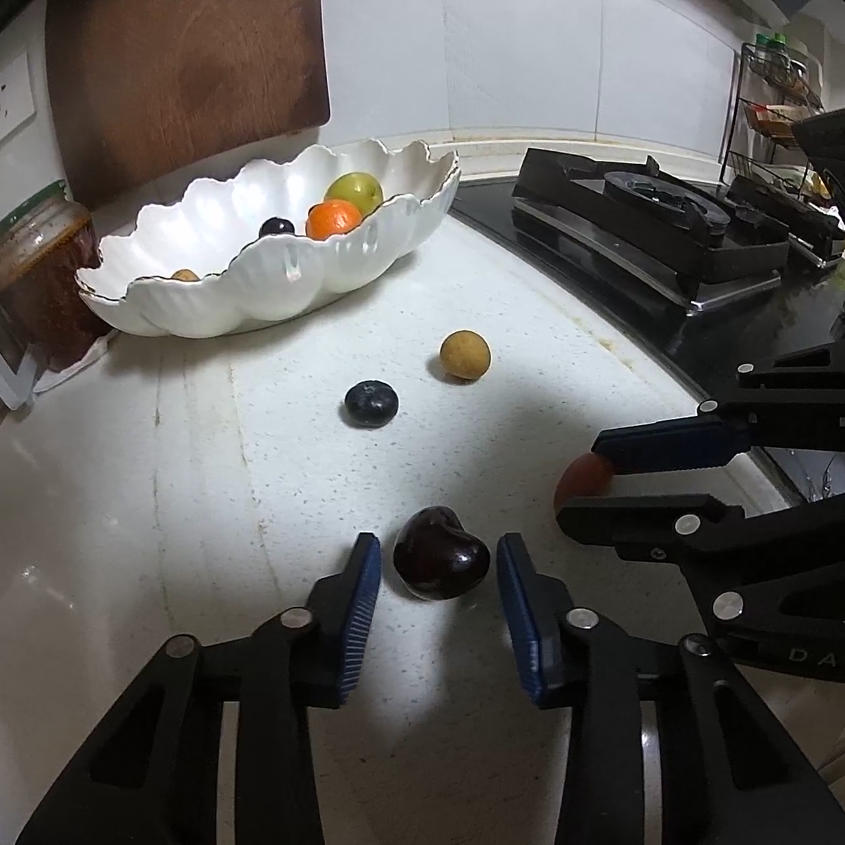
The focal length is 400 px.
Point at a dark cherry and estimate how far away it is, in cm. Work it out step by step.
Position in the image: (437, 558)
Opposite edges: (405, 524), (470, 590)
Size in the image = √((470 - 405)² + (590 - 524)²) = 93 px
Real size ≈ 2.8 cm
Depth = focal length × real size / size in the image = 400 × 2.8 / 93 = 12.0 cm
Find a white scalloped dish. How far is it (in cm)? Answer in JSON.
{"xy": [253, 283], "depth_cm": 15.6}
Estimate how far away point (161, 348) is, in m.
0.219
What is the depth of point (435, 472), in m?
0.155
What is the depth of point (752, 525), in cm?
7.1
